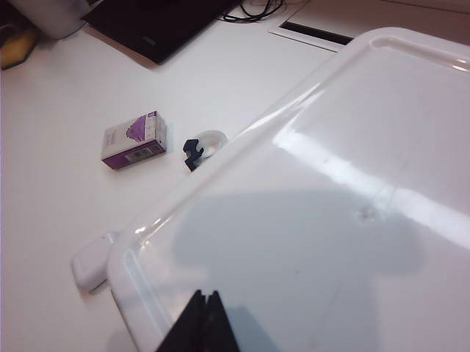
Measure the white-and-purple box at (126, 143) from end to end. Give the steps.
Actual size: about 8.1 cm
Endpoints: (102, 152), (166, 129)
Size in pixels = sqrt((166 - 102)^2 + (152 - 129)^2) = 68 px
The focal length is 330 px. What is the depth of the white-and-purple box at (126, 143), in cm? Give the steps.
Depth = focal length * actual size / size in pixels = 330 * 8.1 / 68 = 39.3 cm
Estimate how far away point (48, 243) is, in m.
0.383
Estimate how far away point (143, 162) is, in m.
0.410
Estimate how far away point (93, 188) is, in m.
0.414
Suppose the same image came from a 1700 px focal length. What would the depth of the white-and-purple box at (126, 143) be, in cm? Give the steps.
Depth = focal length * actual size / size in pixels = 1700 * 8.1 / 68 = 202.5 cm
